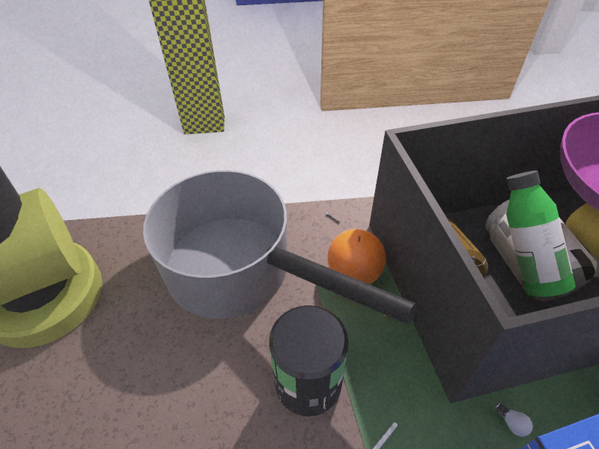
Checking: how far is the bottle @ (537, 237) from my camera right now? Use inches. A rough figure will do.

Approximately 18 inches

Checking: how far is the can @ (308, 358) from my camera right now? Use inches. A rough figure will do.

Approximately 15 inches

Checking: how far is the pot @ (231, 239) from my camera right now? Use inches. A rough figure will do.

Approximately 24 inches

